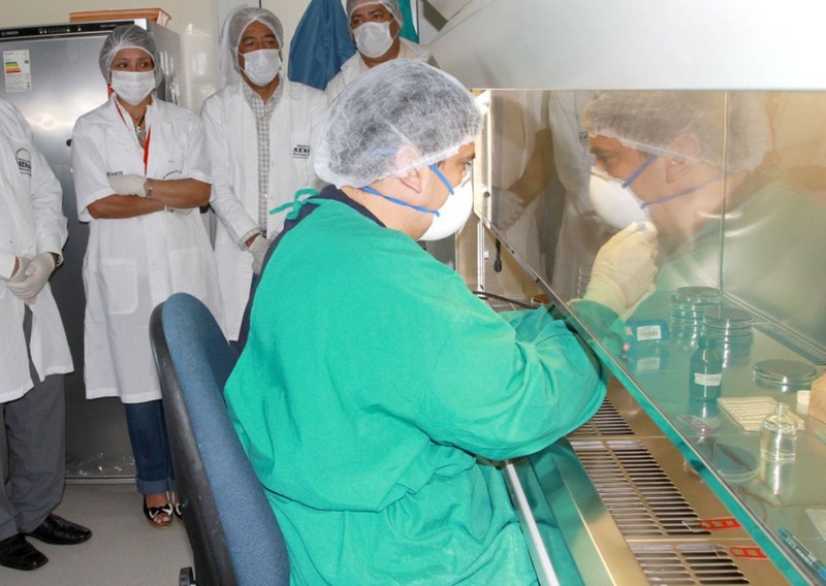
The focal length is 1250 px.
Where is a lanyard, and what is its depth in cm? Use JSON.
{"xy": [145, 142], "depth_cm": 372.9}
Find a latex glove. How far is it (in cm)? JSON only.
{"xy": [624, 268], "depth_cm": 182.0}
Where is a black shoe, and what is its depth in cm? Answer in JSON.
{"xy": [60, 531], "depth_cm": 364.4}
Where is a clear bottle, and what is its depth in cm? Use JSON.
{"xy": [705, 371], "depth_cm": 163.6}
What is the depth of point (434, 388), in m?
1.826
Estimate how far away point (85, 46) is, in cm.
386.1
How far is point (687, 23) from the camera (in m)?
1.606
